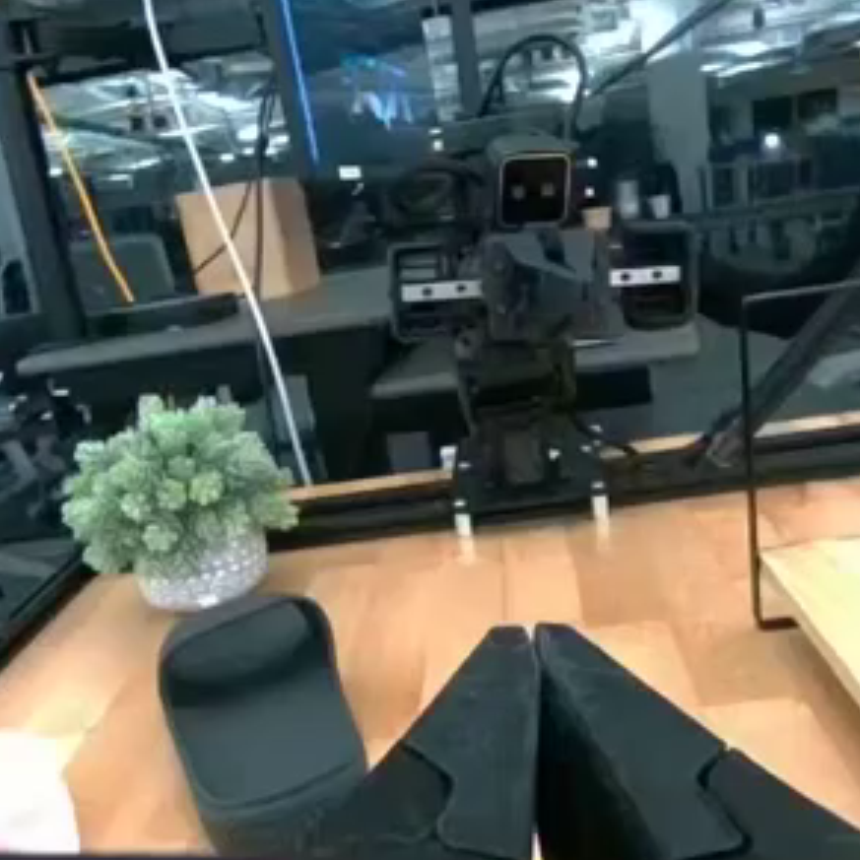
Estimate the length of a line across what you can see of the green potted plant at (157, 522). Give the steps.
Real size ≈ 13.7 cm
Opposite edges: (95, 568), (262, 447)
Size in the image = √((262 − 95)² + (568 − 447)²) = 206 px
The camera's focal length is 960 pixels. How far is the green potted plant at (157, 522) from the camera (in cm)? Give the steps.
Distance = focal length × real size / size in the image = 960 × 13.7 / 206 = 63.8 cm
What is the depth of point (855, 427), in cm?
77.2
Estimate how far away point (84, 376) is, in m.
1.136
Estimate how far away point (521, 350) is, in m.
0.711
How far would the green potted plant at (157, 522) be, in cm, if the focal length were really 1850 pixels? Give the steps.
Distance = focal length × real size / size in the image = 1850 × 13.7 / 206 = 123.0 cm
